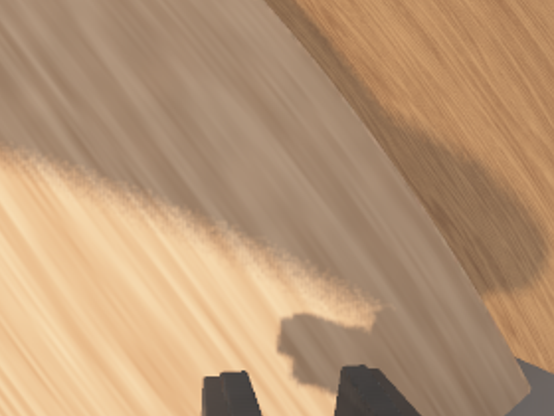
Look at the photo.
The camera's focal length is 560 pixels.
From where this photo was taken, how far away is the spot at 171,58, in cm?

18.9 centimeters

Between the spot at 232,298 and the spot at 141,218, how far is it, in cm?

4.1 centimeters

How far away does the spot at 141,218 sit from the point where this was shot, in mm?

186 millimeters

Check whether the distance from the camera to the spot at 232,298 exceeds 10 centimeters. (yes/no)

yes

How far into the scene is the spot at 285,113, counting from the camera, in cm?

19.3 centimeters

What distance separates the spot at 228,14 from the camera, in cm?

19.2 centimeters

